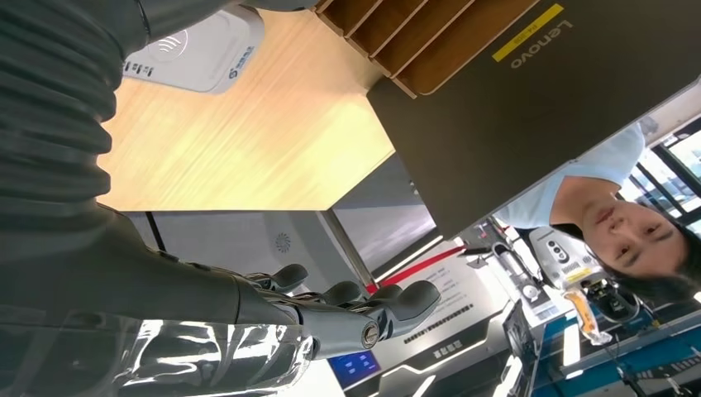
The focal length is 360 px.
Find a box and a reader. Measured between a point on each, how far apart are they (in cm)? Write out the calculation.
Box: at (414, 34), depth ≈ 26.0 cm
Reader: at (202, 49), depth ≈ 27.6 cm
Difference in the image plane ≈ 16.2 cm
Depth difference = 27.6 − 26.0 = 1.6 cm
Total distance = √(difference in the image plane² + depth difference²) = √(16.2² + 1.6²) = 16.3 cm
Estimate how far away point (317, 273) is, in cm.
155.3
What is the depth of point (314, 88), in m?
0.433
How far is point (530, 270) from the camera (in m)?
2.001
